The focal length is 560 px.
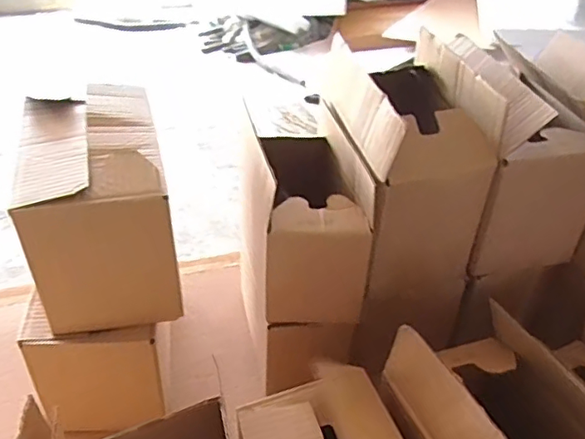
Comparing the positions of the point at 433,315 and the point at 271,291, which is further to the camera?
the point at 433,315

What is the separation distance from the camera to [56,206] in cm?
47.6

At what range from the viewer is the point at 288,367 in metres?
0.658

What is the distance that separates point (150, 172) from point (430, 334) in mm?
399

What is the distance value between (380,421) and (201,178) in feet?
7.172

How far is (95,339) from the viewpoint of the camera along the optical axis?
575 millimetres

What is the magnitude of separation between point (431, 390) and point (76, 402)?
374 millimetres

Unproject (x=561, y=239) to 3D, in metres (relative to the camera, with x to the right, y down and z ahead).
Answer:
(0.323, 0.023, 0.672)

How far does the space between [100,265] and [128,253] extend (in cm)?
2.8

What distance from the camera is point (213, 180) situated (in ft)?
8.302

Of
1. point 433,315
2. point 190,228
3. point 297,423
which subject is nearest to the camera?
point 297,423

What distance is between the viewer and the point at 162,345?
2.489 ft

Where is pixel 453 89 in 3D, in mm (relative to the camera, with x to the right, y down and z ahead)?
(183, -148, 640)

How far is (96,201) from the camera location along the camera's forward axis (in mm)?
483

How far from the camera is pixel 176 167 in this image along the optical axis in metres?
2.706

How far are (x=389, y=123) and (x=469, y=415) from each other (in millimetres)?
257

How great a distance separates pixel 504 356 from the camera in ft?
1.757

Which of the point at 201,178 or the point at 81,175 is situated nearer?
the point at 81,175

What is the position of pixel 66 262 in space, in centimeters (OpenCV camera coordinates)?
(-20.3, 3.8, 50.6)

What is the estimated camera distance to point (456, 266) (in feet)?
2.138

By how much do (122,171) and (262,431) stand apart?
260 mm

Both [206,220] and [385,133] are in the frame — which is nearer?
[385,133]

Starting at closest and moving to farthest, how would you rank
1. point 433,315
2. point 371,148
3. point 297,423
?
point 297,423 < point 371,148 < point 433,315
